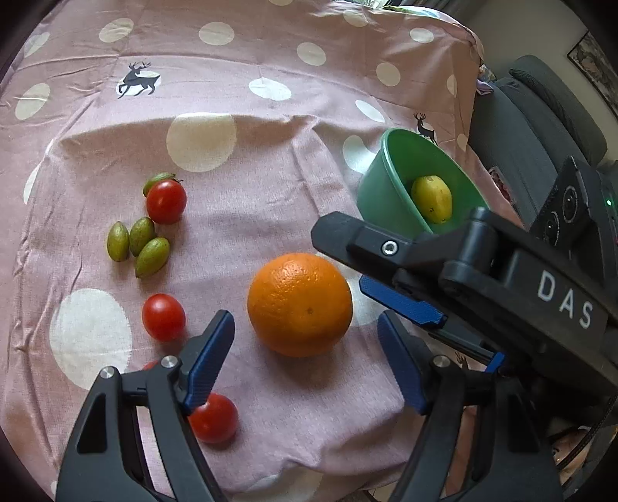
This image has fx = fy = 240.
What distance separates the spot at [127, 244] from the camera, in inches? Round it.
5 in
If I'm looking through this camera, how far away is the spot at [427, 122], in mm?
474 mm
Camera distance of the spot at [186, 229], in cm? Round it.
16 cm
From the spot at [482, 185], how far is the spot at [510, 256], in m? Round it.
0.68 m
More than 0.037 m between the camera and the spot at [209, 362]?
Yep
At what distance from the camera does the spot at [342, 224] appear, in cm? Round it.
9 cm
